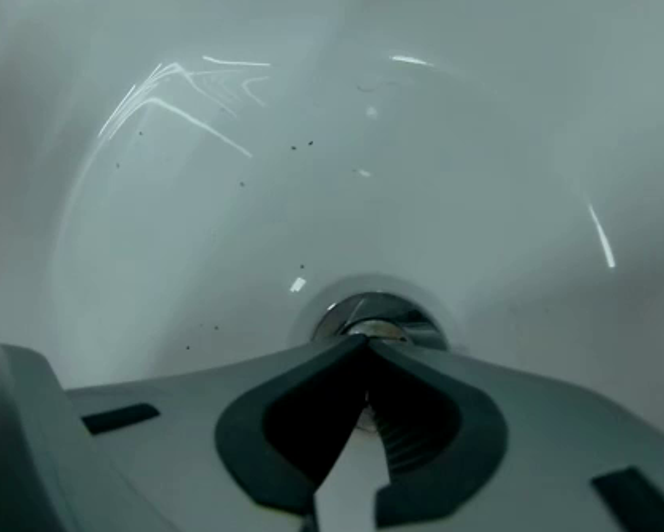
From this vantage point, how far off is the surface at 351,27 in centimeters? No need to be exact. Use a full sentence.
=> In camera coordinates, the surface at 351,27 has a depth of 11 centimeters.
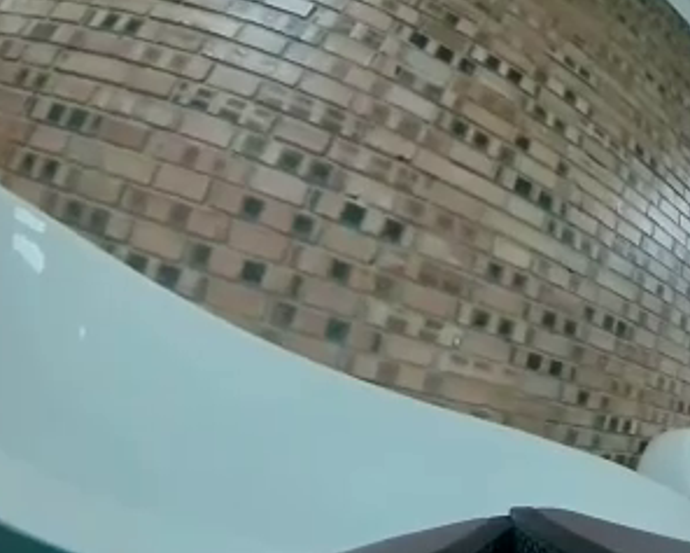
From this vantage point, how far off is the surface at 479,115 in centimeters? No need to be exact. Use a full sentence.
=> In camera coordinates, the surface at 479,115 has a depth of 81 centimeters.
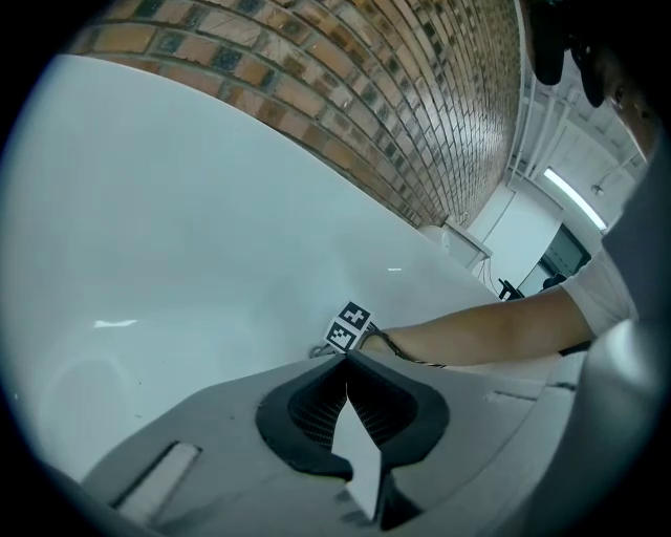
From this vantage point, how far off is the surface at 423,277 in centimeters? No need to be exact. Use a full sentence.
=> In camera coordinates, the surface at 423,277 has a depth of 44 centimeters.
